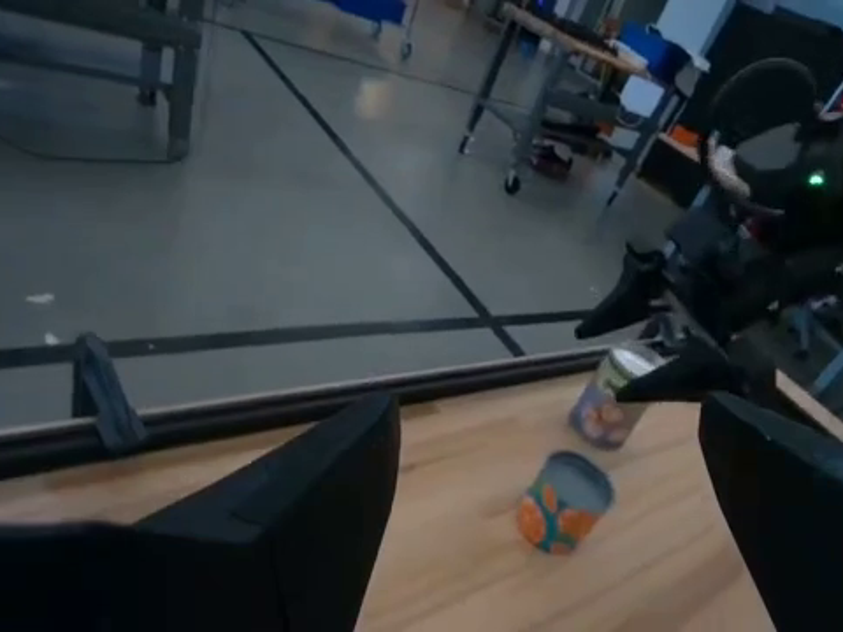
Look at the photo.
[INFO] the grey-blue-topped can at <568, 506> measured length: 8.4 centimetres.
